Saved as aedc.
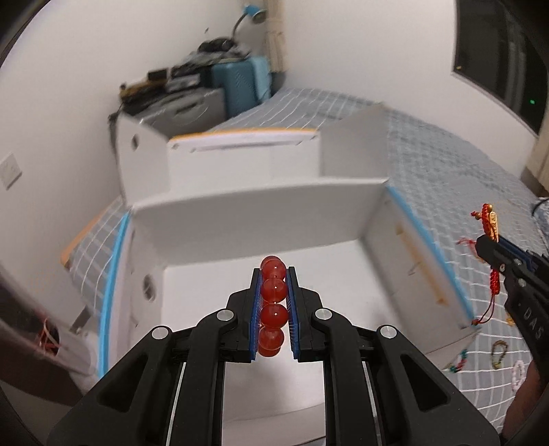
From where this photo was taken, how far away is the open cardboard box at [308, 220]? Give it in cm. 28.0
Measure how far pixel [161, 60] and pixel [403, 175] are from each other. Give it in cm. 106.0
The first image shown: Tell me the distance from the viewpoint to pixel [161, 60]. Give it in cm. 61.6
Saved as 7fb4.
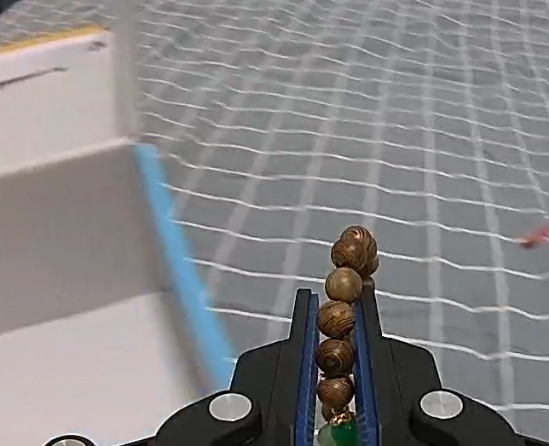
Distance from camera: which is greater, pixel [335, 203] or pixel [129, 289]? pixel [335, 203]
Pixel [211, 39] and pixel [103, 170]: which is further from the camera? pixel [211, 39]
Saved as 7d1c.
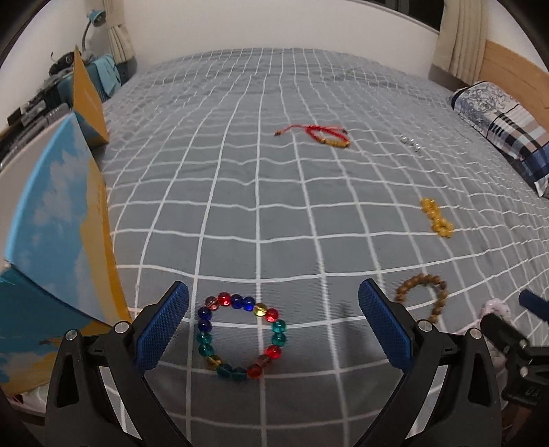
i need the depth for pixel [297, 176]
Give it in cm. 22.7
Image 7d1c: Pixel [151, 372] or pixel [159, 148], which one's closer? pixel [151, 372]
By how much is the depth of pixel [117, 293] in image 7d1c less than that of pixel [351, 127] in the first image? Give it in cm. 20.0
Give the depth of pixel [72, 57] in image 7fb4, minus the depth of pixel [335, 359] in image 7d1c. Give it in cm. 34.2
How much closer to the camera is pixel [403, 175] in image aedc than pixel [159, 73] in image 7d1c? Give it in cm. 14.2
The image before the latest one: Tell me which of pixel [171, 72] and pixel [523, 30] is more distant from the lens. pixel [523, 30]
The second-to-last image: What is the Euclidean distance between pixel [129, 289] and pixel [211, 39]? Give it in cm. 45.0
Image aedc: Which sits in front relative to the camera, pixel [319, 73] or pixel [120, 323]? pixel [120, 323]
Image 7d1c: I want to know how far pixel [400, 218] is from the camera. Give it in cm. 19.2
